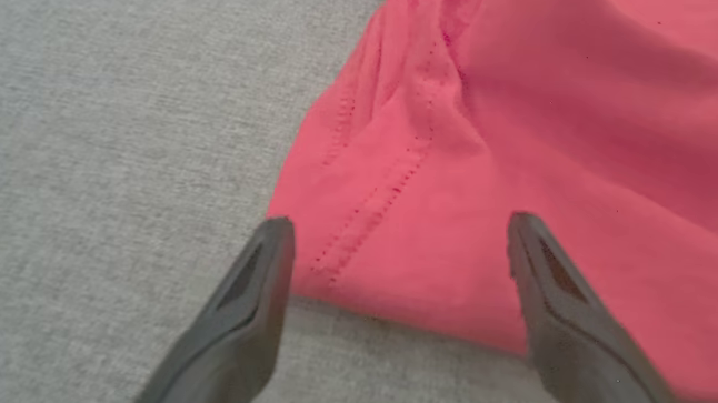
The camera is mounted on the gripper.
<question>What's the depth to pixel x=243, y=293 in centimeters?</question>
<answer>About 8.4 cm.</answer>
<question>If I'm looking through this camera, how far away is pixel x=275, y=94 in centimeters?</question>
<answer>Somewhere near 15.9 cm.</answer>
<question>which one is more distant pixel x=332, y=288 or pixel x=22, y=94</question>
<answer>Farther: pixel x=22, y=94</answer>
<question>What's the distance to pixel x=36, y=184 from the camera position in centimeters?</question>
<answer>Looks like 13.6 cm.</answer>
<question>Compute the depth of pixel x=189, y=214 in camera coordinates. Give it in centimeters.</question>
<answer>Somewhere near 13.4 cm.</answer>
